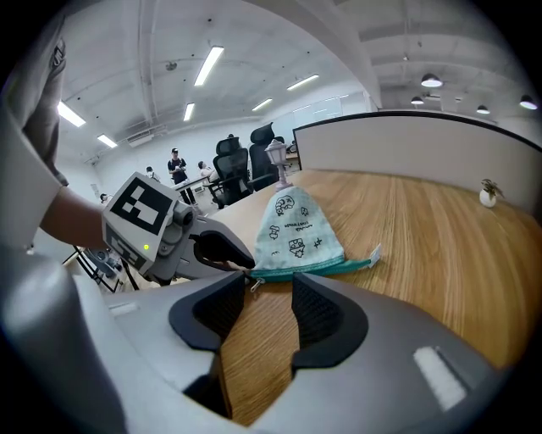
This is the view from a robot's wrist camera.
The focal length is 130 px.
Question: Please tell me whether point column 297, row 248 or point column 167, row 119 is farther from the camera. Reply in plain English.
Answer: In terms of distance to the camera, between point column 297, row 248 and point column 167, row 119 the larger belongs to point column 167, row 119.

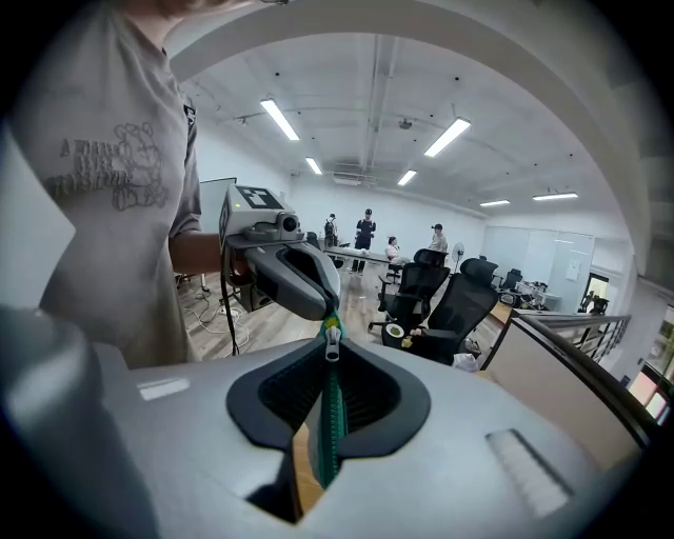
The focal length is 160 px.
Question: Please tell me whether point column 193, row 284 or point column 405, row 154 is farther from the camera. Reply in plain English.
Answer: In terms of distance to the camera, between point column 193, row 284 and point column 405, row 154 the larger belongs to point column 405, row 154.

